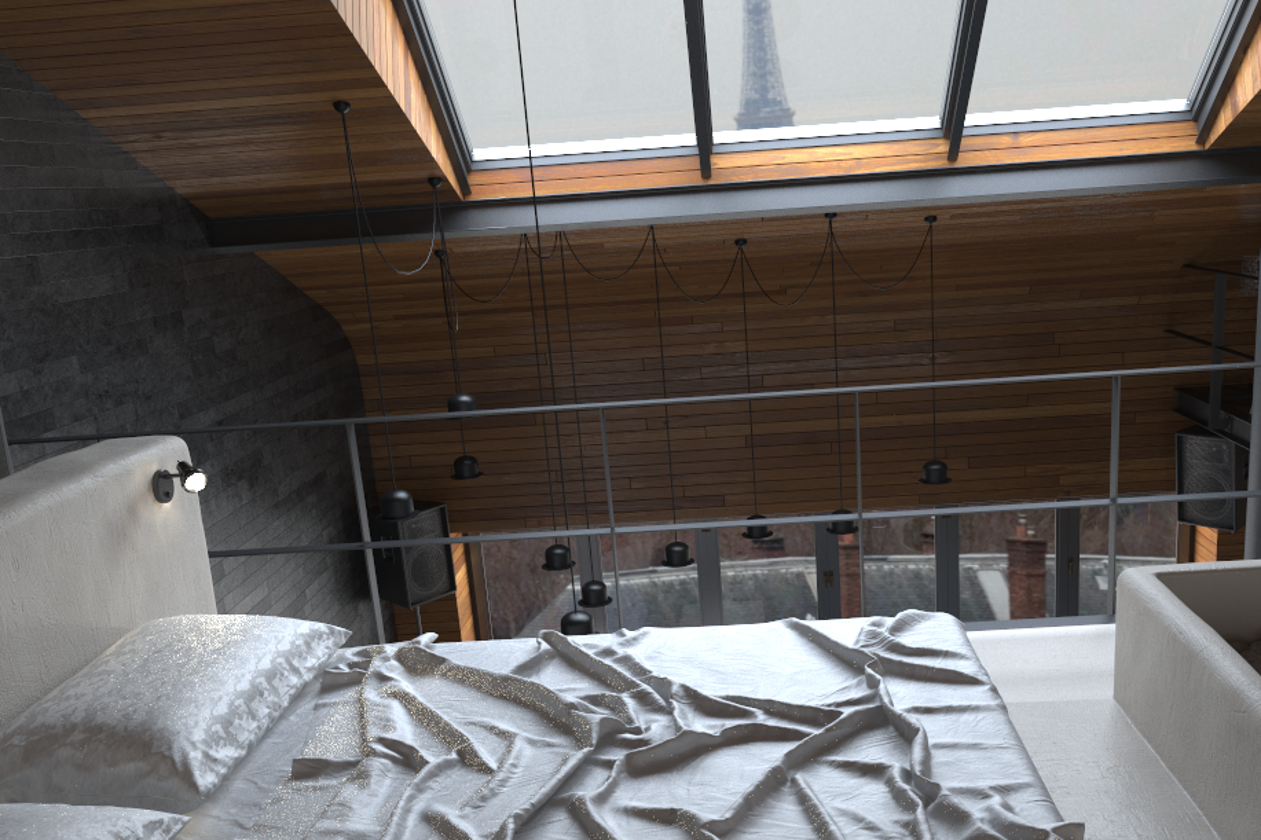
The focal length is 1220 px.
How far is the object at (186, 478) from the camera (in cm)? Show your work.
Edges: (152, 490), (205, 473)
Real size ≈ 13.9 cm
Size in pixels = sqrt((205 - 152)^2 + (490 - 473)^2) = 56 px
Distance = focal length * real size / size in pixels = 1220 * 13.9 / 56 = 302.8 cm
